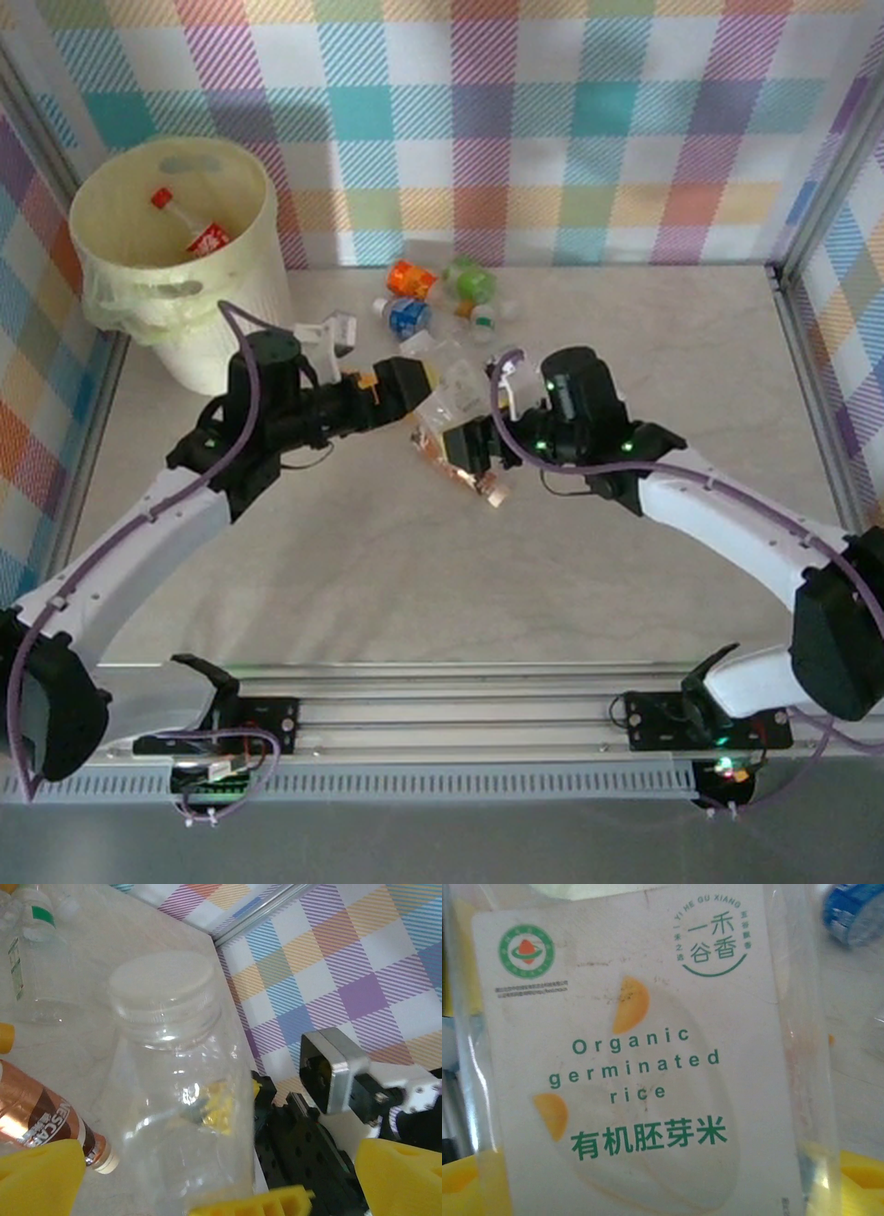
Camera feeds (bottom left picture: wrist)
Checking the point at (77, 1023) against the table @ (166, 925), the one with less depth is the point at (77, 1023).
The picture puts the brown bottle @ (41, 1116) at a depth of 0.240 m.
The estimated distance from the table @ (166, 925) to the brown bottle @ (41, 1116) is 0.518 m.
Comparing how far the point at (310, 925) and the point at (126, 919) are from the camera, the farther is the point at (310, 925).
